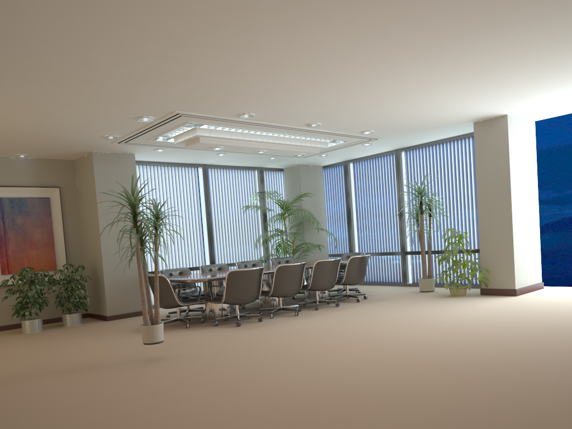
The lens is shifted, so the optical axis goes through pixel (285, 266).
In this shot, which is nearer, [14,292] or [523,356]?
[523,356]

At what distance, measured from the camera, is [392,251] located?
37.4ft

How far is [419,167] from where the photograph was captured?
35.0ft

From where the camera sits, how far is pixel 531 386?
12.1 ft

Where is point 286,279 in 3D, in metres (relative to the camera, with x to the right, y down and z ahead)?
(0.01, 0.19, 7.78)

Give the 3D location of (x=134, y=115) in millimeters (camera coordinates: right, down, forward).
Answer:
(-2044, -2035, 6639)

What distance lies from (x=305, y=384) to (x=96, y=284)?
621cm

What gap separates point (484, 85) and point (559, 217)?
28.5 m

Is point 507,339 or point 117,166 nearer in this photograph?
point 507,339

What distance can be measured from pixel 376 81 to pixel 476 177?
3637mm

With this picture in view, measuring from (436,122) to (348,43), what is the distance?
424 centimetres

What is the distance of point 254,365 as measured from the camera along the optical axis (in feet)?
16.2

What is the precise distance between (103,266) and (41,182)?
1.97 metres

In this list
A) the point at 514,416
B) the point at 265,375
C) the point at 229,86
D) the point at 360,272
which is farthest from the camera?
the point at 360,272

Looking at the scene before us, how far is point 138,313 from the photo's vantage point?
9259 millimetres

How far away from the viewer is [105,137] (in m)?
7.67

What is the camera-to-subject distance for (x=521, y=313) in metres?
6.71

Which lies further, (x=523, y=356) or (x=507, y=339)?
(x=507, y=339)

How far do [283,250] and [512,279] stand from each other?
5338mm

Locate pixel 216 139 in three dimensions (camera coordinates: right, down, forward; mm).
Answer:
(-1126, -2056, 7975)

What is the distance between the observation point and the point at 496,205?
333 inches

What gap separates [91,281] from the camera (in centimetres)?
932

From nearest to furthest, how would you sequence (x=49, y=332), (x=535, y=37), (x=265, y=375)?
(x=265, y=375), (x=535, y=37), (x=49, y=332)
